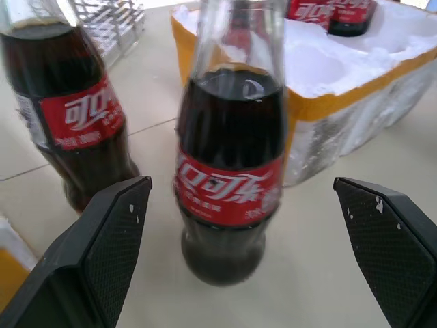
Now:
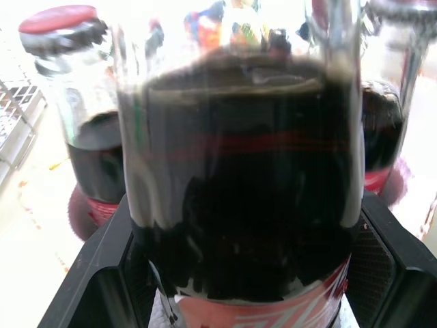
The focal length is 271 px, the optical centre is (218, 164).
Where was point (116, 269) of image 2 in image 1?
on the gripper
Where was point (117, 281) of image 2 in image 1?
moved
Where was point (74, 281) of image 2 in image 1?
on the gripper
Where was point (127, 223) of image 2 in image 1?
on the gripper
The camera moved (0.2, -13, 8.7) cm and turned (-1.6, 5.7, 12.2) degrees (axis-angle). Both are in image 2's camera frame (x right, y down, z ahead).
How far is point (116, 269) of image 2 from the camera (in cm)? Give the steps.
In image 1: it moves with the camera, so can't triangulate
Depth: about 5.8 cm
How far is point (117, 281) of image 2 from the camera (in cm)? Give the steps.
In image 1: it moved, so can't triangulate
Depth: about 5.9 cm
